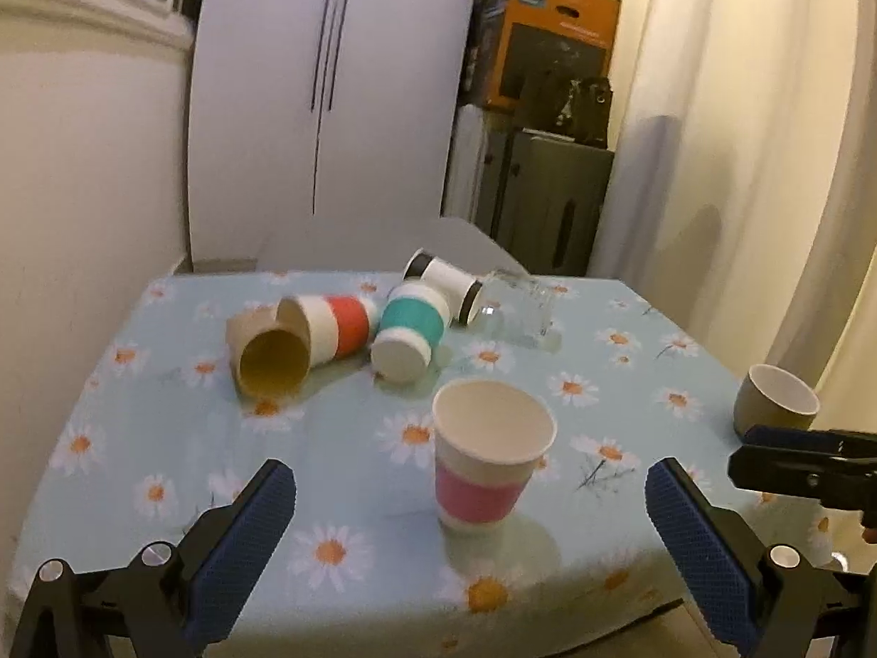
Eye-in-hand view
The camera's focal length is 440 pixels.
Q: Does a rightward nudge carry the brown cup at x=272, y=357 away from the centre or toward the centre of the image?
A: Toward the centre
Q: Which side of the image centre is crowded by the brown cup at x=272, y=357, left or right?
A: Left
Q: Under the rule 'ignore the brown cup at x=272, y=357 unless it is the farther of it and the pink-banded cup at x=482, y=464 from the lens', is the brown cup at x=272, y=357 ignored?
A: No
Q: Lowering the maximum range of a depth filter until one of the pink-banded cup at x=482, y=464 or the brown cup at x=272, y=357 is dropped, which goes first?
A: The brown cup
